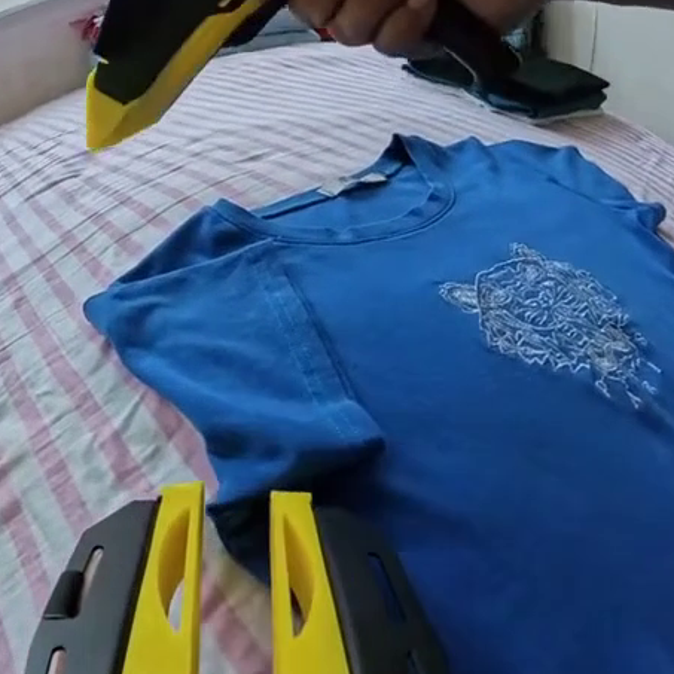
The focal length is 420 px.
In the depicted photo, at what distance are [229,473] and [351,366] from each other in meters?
0.181

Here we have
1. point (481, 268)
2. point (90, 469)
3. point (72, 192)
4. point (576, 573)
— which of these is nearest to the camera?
point (576, 573)

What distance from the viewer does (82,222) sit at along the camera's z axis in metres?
0.789

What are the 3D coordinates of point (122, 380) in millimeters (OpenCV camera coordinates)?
(-261, 42, 474)

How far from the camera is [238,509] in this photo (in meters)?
0.324

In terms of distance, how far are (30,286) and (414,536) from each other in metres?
0.750

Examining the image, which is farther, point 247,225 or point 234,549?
point 247,225

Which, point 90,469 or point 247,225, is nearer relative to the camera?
point 90,469

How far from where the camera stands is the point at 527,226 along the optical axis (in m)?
0.732

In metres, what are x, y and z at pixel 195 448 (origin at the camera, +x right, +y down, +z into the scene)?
(-0.144, 0.111, 0.405)

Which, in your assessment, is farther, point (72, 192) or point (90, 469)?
point (72, 192)

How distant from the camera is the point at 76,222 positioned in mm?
796

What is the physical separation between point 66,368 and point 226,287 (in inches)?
9.65

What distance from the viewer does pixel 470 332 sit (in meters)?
0.509

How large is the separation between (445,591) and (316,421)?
191 mm

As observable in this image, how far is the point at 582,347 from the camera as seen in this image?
50.7 centimetres

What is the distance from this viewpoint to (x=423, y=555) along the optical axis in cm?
31.8

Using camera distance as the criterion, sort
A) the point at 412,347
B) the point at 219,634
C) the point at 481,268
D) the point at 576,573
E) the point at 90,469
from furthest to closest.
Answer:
the point at 481,268, the point at 412,347, the point at 90,469, the point at 576,573, the point at 219,634

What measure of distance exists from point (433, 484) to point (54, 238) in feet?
2.785

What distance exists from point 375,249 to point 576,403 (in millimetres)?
344

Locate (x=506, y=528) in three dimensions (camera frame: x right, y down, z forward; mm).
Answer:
(159, 154, 339)

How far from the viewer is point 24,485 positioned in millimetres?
360

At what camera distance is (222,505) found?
1.052 feet
